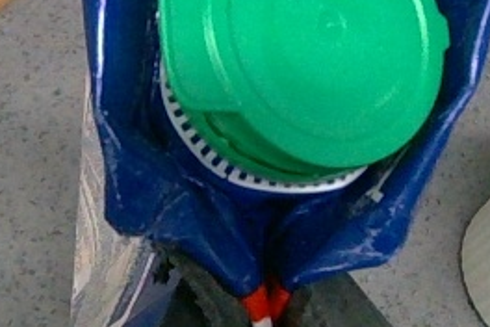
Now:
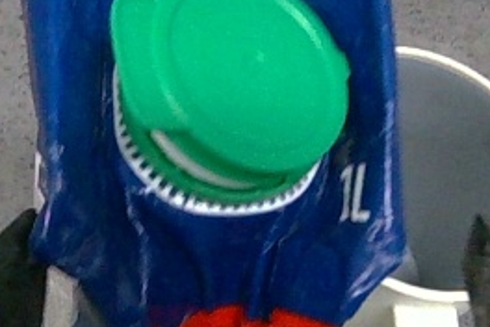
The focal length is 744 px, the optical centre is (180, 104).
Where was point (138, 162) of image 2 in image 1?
moved
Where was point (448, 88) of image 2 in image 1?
out of view
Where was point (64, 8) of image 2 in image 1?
moved
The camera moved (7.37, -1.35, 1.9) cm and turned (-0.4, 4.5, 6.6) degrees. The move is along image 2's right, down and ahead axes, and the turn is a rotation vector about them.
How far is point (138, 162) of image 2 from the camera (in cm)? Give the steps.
Match in image 1: it moved, so can't triangulate
Depth ≈ 8.4 cm
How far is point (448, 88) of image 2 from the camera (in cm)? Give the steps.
Match in image 1: out of view, so can't triangulate
Depth ≈ 23.3 cm
